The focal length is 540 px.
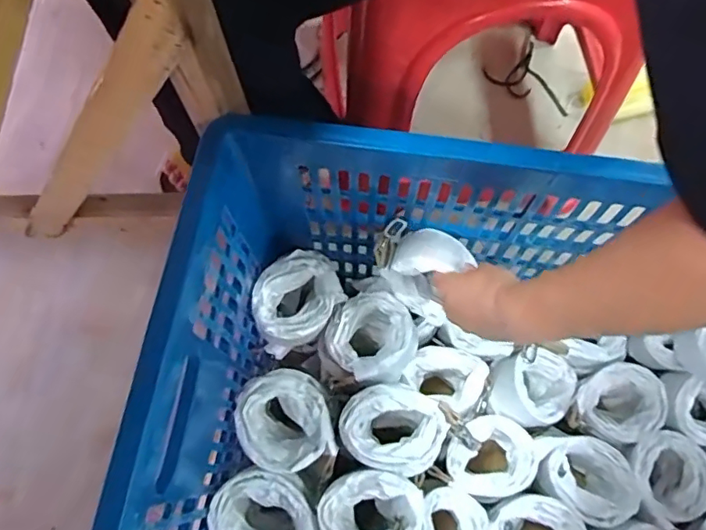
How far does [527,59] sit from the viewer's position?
3.126 ft

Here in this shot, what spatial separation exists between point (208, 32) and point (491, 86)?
68.3cm

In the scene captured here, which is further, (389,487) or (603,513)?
(603,513)

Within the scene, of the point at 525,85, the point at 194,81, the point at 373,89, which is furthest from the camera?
the point at 525,85

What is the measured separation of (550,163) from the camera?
0.421 m

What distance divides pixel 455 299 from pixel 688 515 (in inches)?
15.61

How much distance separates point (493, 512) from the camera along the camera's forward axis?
2.018 ft

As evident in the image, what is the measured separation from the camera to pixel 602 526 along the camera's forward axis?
608mm

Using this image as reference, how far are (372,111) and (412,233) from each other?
0.173m

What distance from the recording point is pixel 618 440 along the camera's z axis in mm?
635

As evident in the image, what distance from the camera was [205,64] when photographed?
0.383 m

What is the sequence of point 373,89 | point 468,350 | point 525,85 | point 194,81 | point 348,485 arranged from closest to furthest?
point 194,81, point 348,485, point 373,89, point 468,350, point 525,85

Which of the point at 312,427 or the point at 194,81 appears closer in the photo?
the point at 194,81

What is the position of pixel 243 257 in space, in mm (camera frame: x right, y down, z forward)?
(-112, -8, 550)

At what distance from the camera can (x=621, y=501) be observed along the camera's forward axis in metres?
0.619

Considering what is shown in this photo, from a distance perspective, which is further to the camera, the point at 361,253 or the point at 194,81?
the point at 361,253

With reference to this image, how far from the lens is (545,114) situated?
0.927 metres

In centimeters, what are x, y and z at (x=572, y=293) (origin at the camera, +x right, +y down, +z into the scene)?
(15.0, 1.9, 36.9)

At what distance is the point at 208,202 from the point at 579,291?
280mm

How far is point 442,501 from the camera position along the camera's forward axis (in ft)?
2.042

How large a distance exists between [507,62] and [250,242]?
0.644 metres

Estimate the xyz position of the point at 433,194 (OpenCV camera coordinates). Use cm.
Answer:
(7.2, -6.3, 48.0)

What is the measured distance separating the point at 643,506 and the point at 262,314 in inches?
19.14
